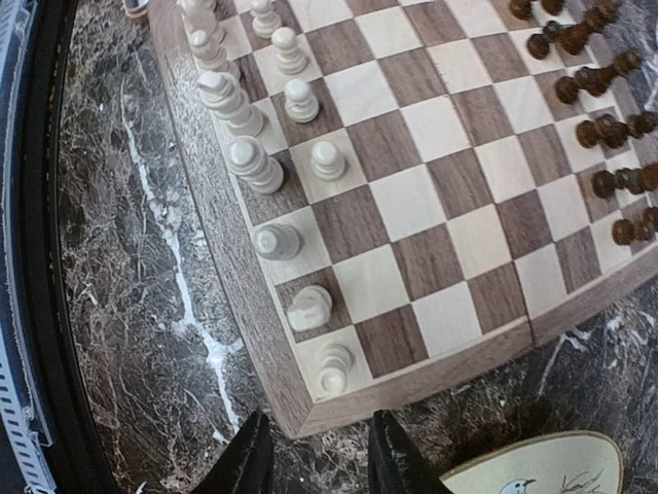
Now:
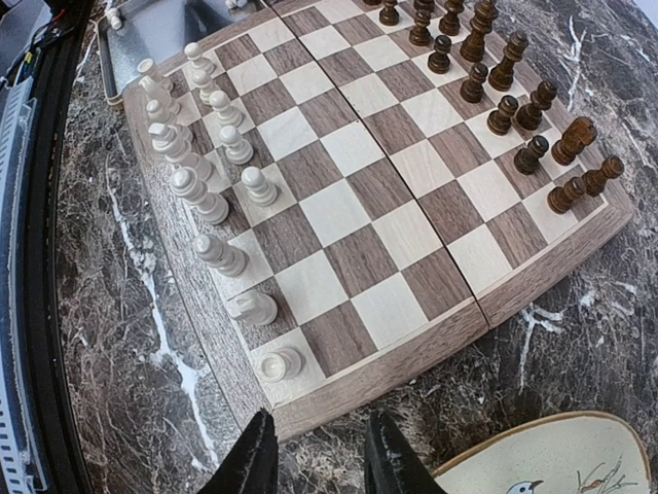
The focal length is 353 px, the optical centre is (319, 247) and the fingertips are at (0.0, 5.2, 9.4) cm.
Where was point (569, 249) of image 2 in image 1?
[617, 282]
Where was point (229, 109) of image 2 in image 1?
[295, 52]
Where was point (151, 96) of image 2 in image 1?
[194, 21]
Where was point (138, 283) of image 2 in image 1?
[159, 241]
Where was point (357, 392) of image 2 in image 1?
[400, 395]
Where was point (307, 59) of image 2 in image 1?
[391, 3]
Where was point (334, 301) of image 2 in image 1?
[394, 302]
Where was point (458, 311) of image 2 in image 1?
[510, 328]
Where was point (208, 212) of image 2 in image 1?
[261, 184]
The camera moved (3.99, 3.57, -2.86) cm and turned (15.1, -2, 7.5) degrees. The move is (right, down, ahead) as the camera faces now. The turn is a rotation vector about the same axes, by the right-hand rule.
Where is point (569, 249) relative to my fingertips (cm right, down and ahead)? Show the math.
Same point in image 1: (617, 282)
Lens distortion: too large to triangulate
Estimated depth ≈ 17.3 cm
Right of the camera ≈ 14.8 cm
Down from the camera ≈ 0.1 cm
Offset = (right, down, depth) - fingertips = (14.8, 0.1, 17.3) - (0.0, 5.2, 9.4) = (14.8, -5.1, 7.9) cm
Would closing now pinch that exact spot? no
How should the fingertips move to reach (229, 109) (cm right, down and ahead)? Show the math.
Same point in image 1: (295, 52)
Lens distortion: significant, but it mostly cancels in the depth
Corrected for the turn = (295, 52) rotated by (-15.1, 2, -7.5) degrees = (292, 164)
Shift in x = 292 - 229 = 63 px
Pixels from centre = 292 - 319 = -27 px
Depth = (focal length · move right - pixels from centre · move ahead) / shift = (353 · 3.99 - (-27) · (-2.86)) / 63 = (1408.47 - 77.22) / 63 = 1331.25 / 63 = 21.1 cm
Right of the camera ≈ -5.8 cm
Down from the camera ≈ -8.9 cm
Offset = (right, down, depth) - fingertips = (-5.8, -8.9, 21.1) - (0.0, 5.2, 9.4) = (-5.8, -14.1, 11.7) cm
Would closing now pinch that exact spot? no
